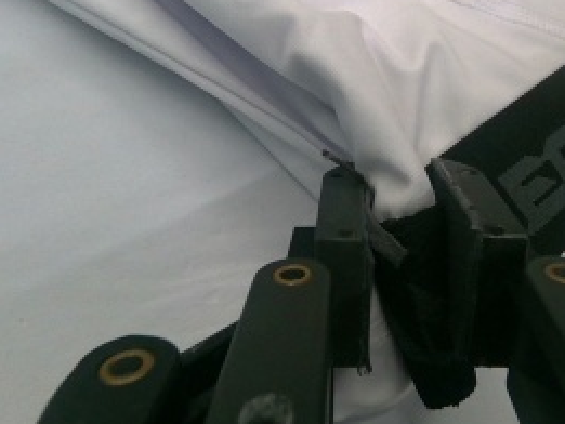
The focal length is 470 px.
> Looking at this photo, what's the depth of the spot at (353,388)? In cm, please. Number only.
8.6
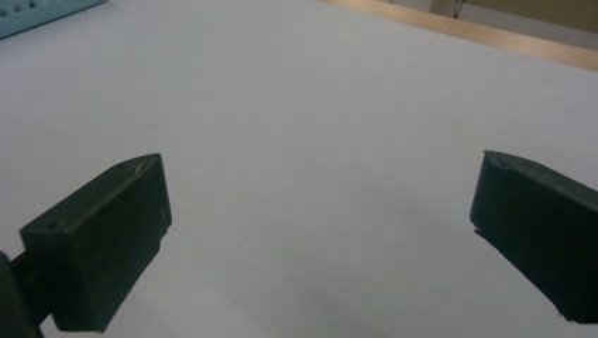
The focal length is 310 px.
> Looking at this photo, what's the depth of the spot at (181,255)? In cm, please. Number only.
17.2
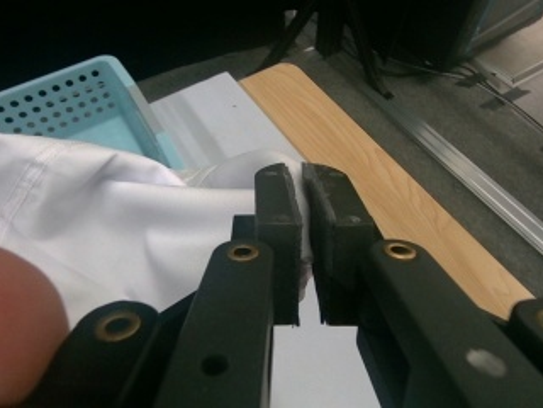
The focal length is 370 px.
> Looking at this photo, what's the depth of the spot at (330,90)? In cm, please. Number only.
150.9
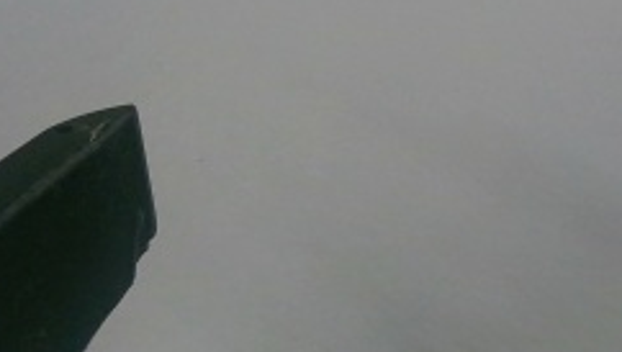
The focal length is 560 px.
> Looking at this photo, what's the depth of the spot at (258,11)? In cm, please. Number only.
26.0
